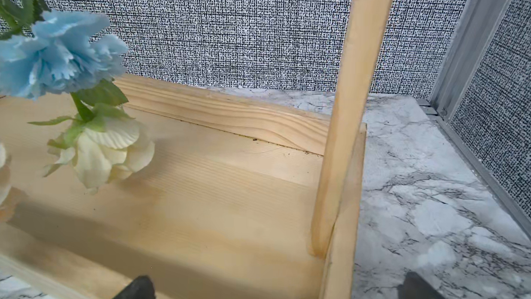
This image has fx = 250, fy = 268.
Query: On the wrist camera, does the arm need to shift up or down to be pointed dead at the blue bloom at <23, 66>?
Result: Up
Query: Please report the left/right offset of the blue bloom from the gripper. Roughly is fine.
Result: 145 millimetres to the left
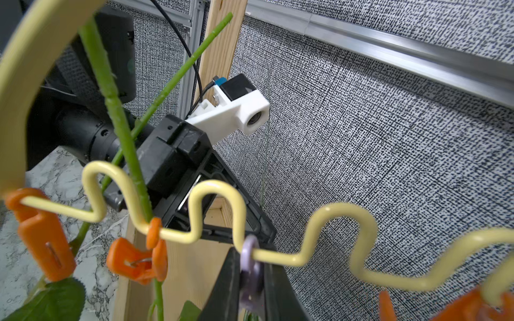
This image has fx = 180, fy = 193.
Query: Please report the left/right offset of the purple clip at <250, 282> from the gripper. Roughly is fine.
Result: 1 millimetre to the left
